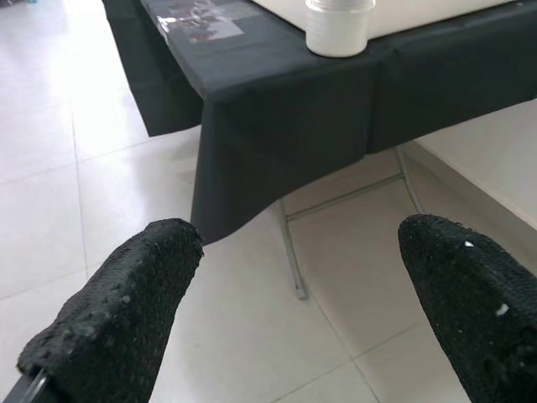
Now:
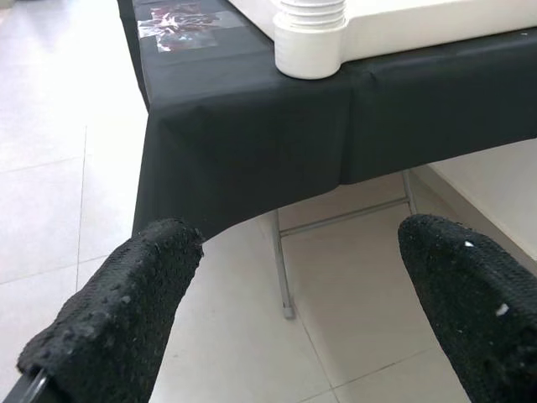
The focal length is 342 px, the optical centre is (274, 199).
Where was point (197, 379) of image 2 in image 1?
[222, 364]
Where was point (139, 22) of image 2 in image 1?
[159, 17]
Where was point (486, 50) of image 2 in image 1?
[490, 21]
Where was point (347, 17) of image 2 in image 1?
out of view
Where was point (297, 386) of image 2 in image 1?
[318, 361]
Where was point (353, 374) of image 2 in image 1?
[370, 344]
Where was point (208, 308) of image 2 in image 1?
[223, 297]
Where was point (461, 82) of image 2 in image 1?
[471, 51]
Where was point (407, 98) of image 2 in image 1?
[425, 69]
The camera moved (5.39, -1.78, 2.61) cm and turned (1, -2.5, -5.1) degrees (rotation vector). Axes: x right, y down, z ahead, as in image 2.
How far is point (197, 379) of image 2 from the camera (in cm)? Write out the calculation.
In image 1: (222, 364)
Lens distortion: small
Without the rotation = (222, 364) rotated by (-1, 2.5, 5.1) degrees = (222, 366)
Shift in x = 222 - 197 = 25 px
Pixels from centre = 222 - 274 = -52 px
Depth = (focal length * move right - pixels from centre * move ahead) / shift = (342 * 5.39 - (-52) * 2.61) / 25 = (1843.38 - (-135.72)) / 25 = 1979.1 / 25 = 79.2 cm
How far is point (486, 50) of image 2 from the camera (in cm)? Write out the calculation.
In image 1: (490, 21)
Lens distortion: small
Without the rotation = (490, 21) rotated by (-1, 2.5, 5.1) degrees = (525, 44)
Shift in x = 525 - 486 = 39 px
Pixels from centre = 525 - 274 = 251 px
Depth = (focal length * move right - pixels from centre * move ahead) / shift = (342 * 5.39 - 251 * 2.61) / 39 = (1843.38 - 655.11) / 39 = 1188.27 / 39 = 30.5 cm
